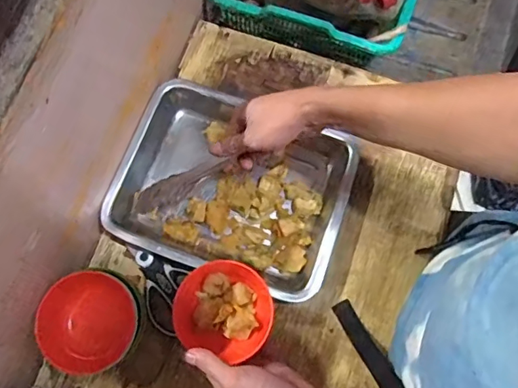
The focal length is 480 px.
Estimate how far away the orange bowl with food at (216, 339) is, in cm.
54.5
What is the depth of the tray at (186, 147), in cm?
65.5
